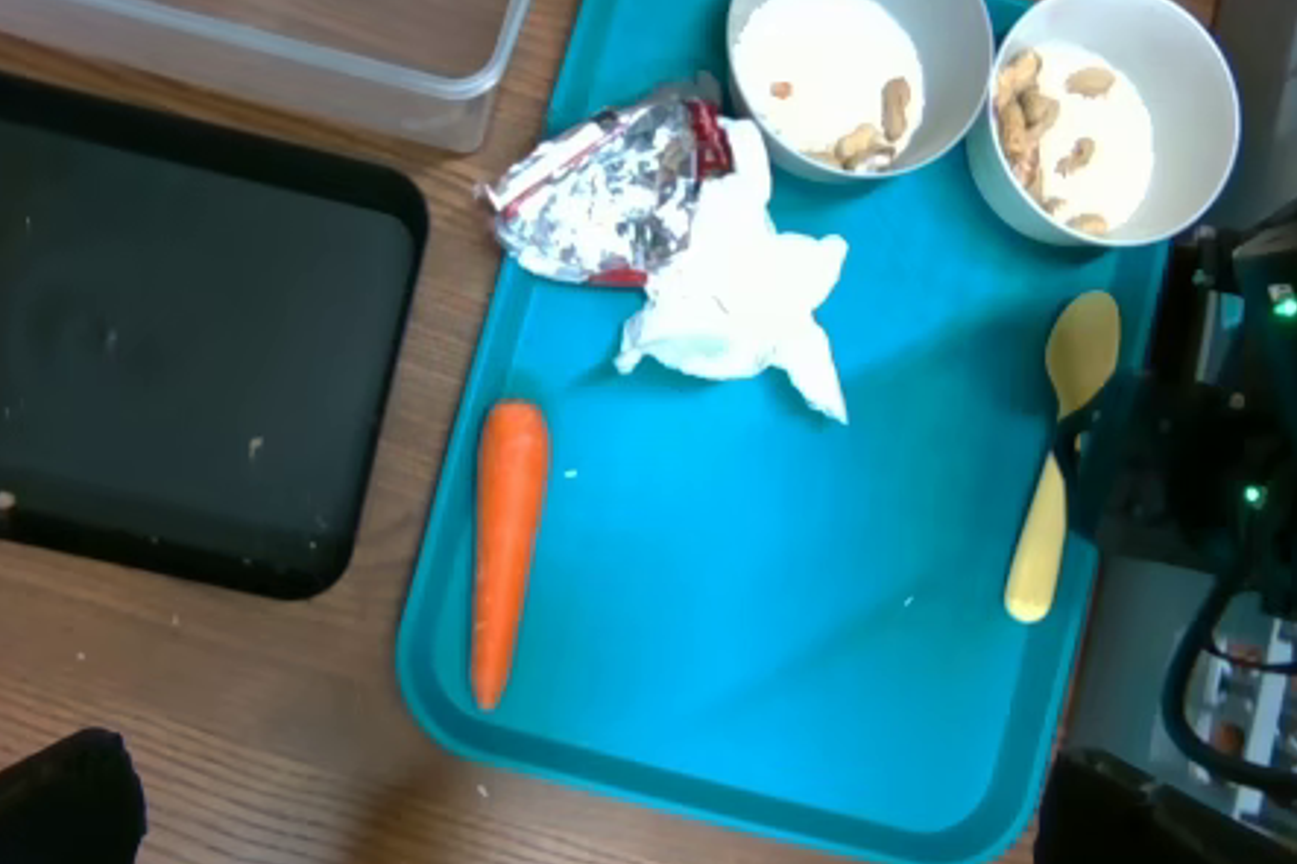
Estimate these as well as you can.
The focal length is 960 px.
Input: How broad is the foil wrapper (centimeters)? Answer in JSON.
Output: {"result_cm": 7.0}
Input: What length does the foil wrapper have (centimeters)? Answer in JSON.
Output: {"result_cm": 10.4}
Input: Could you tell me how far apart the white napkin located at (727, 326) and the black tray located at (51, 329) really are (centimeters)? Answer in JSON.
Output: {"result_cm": 29.8}
